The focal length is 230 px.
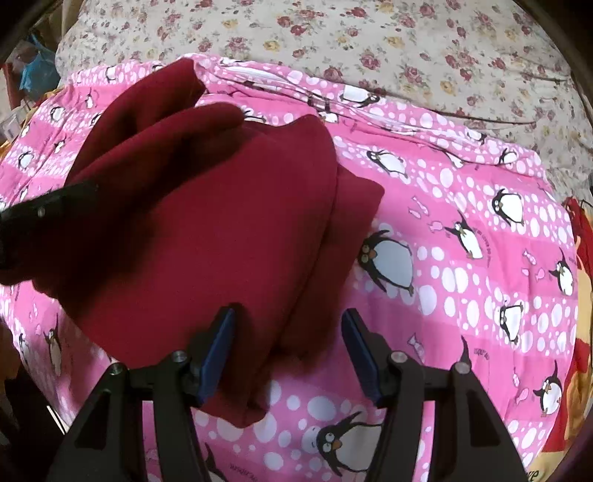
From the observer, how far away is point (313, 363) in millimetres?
134

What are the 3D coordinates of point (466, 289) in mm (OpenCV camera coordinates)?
(162, 32, 156)

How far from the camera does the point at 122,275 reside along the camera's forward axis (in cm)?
12.1

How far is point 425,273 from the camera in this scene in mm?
161

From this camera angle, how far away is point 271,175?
152mm

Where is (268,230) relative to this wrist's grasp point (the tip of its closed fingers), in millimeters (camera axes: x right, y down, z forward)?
(-12, -51, 5)

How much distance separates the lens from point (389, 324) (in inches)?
5.57

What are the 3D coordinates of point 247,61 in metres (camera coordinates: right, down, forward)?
(-0.055, -0.274, 0.235)

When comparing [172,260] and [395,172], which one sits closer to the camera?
[172,260]

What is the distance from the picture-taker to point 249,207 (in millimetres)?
141

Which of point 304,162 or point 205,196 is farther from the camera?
point 304,162

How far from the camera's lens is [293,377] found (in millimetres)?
130

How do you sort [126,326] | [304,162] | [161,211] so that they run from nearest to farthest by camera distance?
[126,326], [161,211], [304,162]

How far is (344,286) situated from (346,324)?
0.175ft

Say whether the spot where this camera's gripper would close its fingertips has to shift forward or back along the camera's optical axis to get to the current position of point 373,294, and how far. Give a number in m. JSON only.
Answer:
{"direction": "forward", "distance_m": 0.023}

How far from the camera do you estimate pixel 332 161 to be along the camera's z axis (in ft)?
0.563

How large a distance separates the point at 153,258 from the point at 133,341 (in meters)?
0.054

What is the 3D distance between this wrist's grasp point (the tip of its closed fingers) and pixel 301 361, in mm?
35

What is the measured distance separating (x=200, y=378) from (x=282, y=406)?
0.081m

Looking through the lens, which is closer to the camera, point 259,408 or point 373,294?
point 259,408

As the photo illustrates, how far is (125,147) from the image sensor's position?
99 millimetres

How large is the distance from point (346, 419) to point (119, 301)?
6.51 inches

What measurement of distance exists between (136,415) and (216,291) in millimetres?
80

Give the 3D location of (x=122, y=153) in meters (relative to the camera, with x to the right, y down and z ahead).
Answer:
(-0.096, -0.059, 0.099)

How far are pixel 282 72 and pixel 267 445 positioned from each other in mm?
390

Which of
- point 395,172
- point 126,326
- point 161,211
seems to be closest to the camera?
point 126,326

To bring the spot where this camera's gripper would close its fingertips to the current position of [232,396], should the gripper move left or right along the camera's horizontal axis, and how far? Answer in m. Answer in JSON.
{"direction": "left", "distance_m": 0.030}
